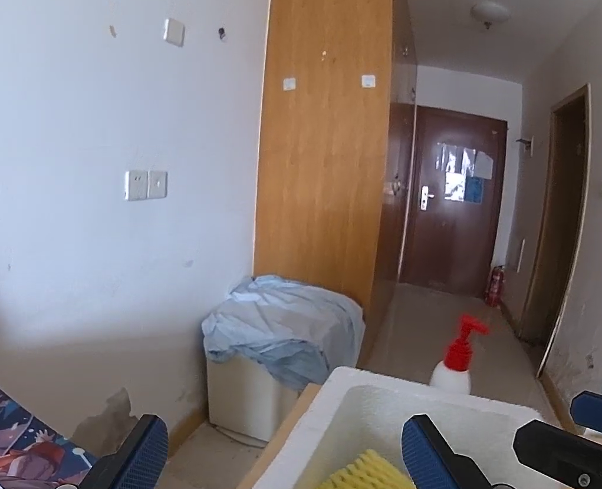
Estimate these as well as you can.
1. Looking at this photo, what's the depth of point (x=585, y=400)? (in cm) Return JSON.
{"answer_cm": 13.6}
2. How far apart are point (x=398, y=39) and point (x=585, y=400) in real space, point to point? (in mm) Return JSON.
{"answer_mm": 1913}
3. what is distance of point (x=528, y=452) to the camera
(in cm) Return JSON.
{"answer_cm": 10.3}
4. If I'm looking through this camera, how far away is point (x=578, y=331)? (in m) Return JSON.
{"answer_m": 1.610}
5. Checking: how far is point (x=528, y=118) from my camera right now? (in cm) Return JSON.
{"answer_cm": 307.2}
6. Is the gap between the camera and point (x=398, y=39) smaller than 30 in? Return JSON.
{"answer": false}
